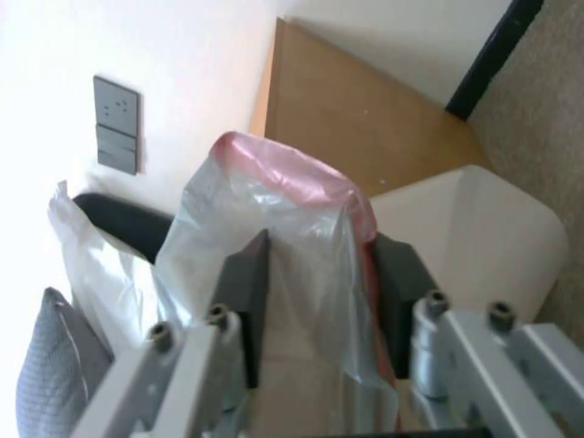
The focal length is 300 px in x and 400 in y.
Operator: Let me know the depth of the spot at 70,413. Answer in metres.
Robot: 0.556 metres
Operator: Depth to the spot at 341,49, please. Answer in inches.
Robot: 21.7 inches
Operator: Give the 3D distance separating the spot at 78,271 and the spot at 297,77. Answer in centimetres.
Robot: 60.3 centimetres
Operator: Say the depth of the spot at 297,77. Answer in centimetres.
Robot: 41.8 centimetres
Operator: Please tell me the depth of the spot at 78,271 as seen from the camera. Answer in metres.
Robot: 0.668 metres
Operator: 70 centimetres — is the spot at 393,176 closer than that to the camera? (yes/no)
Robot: yes
